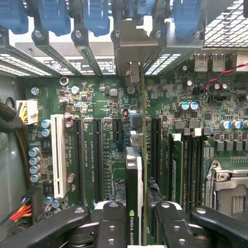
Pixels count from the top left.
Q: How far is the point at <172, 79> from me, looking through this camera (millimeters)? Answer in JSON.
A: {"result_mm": 215}
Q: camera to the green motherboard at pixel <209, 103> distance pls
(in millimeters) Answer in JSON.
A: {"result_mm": 217}
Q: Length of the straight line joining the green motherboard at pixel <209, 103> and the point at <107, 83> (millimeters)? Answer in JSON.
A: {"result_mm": 111}
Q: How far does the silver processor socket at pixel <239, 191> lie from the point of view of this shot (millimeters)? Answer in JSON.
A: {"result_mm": 224}
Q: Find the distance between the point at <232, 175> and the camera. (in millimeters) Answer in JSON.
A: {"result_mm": 222}
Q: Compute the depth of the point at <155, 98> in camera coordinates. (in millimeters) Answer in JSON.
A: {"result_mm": 216}
